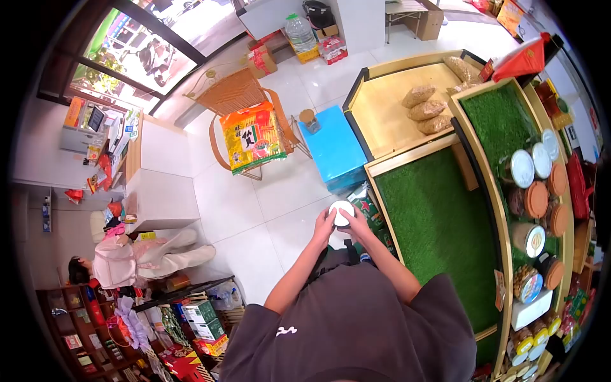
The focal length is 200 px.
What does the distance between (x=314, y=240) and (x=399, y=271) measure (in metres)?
0.256

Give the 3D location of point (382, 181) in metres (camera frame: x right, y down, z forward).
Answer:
(0.333, -0.090, 0.884)

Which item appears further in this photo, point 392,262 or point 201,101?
point 201,101

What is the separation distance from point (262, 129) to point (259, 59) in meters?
1.149

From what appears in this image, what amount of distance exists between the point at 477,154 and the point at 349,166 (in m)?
0.610

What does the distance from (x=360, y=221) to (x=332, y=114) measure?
606 mm

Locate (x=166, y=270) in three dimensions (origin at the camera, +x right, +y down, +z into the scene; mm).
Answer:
(-1177, 572, 1190)

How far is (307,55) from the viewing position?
5.391ft

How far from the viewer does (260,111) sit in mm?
1181

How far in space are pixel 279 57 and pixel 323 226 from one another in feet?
7.124

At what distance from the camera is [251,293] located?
1.734m

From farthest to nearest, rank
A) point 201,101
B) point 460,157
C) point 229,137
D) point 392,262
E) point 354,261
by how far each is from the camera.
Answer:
1. point 229,137
2. point 201,101
3. point 460,157
4. point 354,261
5. point 392,262

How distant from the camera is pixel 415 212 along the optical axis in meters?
0.845

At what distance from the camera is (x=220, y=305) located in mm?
1586

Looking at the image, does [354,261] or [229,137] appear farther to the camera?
[229,137]

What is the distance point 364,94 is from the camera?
1003 millimetres

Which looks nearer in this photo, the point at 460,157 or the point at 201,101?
the point at 460,157

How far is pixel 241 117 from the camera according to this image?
3.911 feet

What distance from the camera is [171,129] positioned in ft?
6.999

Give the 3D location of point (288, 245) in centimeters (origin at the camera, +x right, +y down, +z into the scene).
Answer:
(-20.8, 40.3, 172.2)

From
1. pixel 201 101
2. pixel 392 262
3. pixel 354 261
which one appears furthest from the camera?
pixel 201 101

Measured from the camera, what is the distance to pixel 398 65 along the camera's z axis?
0.875 m

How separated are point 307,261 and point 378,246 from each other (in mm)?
203
